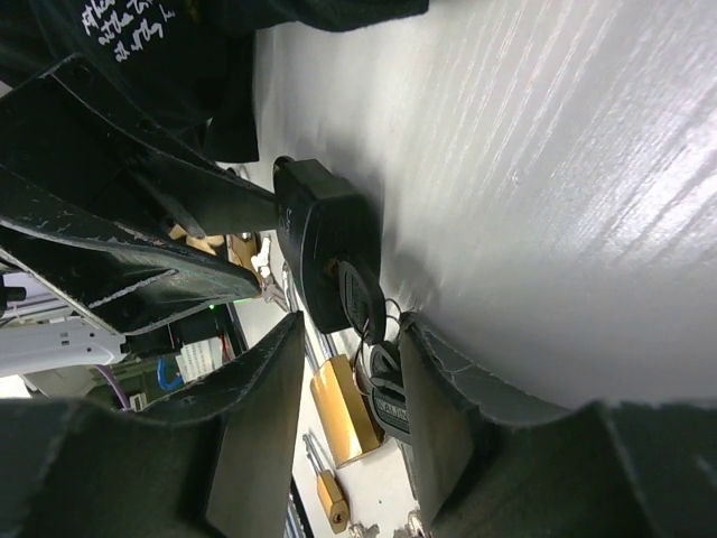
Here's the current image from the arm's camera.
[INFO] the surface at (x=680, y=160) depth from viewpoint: 2.6 in.
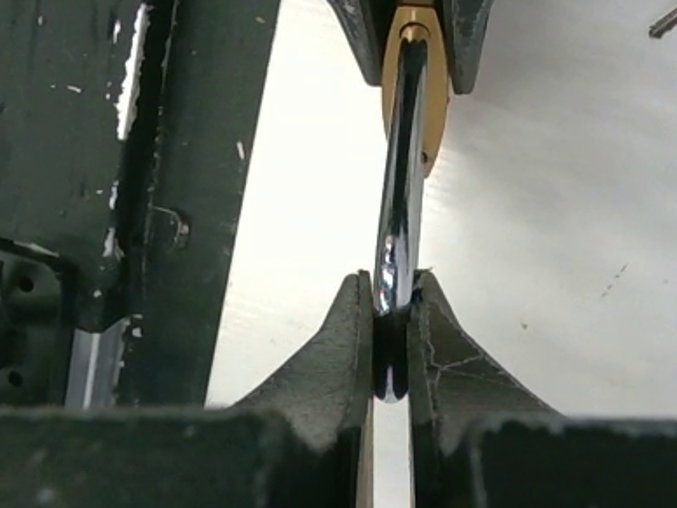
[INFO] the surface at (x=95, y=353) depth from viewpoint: 10.9 in.
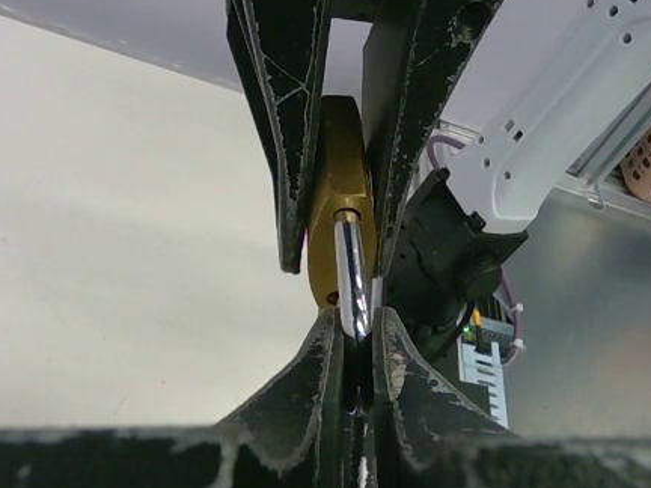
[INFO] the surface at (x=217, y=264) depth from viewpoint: 20.1 in.
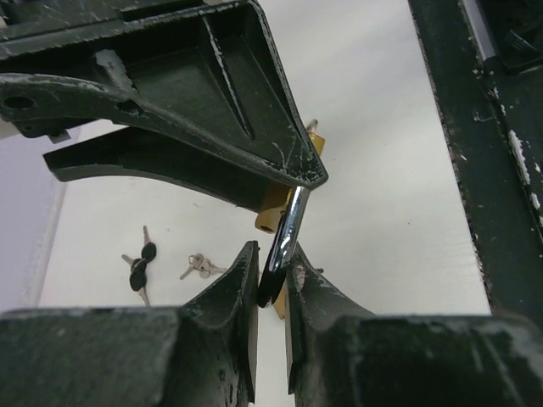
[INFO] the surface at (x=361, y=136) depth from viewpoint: 13.4 in.
